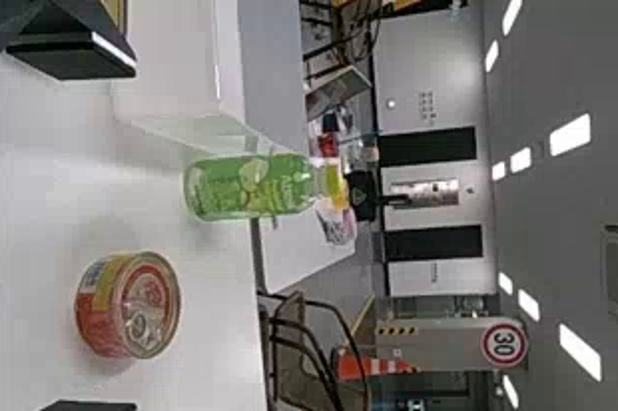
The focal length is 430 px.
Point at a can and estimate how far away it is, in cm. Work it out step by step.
Pixel: (128, 306)
Endpoints: (74, 305), (180, 305)
Size in pixels = 180 - 74 = 106 px
Actual size ≈ 7.9 cm
Depth = focal length * actual size / size in pixels = 430 * 7.9 / 106 = 32.0 cm
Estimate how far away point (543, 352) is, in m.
5.162
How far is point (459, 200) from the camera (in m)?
7.764
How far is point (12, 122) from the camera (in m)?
0.247
